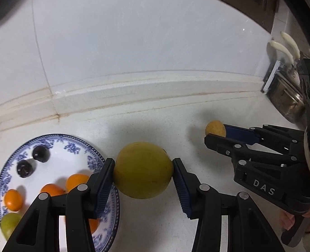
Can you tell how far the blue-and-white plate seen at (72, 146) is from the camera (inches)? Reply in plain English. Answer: The distance between the lens and the blue-and-white plate seen at (72, 146) is 7.2 in.
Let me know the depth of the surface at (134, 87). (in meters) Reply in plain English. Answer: The camera is separated from the surface at (134, 87) by 0.262 m.
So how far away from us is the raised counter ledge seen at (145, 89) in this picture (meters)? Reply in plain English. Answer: The camera sees the raised counter ledge seen at (145, 89) at a depth of 0.275 m.
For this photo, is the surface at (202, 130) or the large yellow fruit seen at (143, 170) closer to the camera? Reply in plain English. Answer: Between the surface at (202, 130) and the large yellow fruit seen at (143, 170), the one closer to the camera is the large yellow fruit seen at (143, 170).
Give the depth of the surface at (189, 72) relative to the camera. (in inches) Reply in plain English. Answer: Seen from the camera, the surface at (189, 72) lies at a depth of 11.7 in.
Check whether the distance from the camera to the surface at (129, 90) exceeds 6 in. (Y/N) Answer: Y
